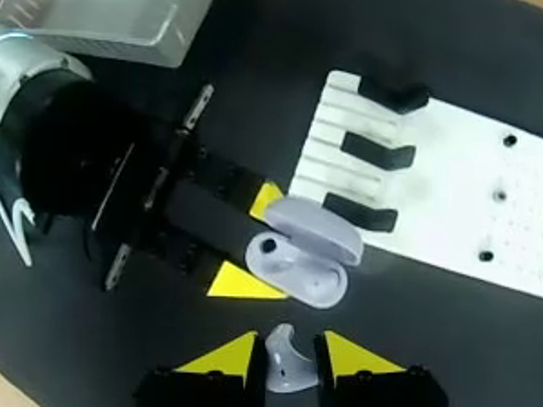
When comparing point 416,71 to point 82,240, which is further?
point 82,240

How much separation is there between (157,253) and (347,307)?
0.208 m

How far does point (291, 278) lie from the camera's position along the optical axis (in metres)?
0.175

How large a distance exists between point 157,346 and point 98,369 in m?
0.087

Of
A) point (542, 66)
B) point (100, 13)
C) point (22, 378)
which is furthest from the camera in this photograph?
point (100, 13)

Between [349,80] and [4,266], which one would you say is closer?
[349,80]

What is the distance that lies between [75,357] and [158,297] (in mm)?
142

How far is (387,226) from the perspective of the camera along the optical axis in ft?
1.008

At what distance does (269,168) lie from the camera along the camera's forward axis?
0.378 meters

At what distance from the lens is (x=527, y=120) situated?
1.107 feet

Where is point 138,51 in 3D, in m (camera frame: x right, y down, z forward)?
(-0.147, -0.164, 0.380)

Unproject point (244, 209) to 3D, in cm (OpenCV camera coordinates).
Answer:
(-1.4, 0.3, 19.1)

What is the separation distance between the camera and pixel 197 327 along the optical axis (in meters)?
0.364

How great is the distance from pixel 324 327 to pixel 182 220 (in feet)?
0.573

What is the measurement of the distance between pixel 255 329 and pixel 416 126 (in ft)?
0.830

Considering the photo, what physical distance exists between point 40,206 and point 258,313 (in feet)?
0.794

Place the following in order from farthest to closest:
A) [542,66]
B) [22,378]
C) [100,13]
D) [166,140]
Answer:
[100,13]
[22,378]
[542,66]
[166,140]

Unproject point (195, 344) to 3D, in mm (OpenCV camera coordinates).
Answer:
(-78, 140, 362)

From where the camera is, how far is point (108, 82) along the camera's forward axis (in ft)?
1.419

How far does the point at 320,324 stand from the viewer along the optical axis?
0.347m

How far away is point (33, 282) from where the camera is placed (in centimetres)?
40.4

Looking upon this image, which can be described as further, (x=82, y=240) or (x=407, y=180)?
(x=82, y=240)

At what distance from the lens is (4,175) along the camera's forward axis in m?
0.154
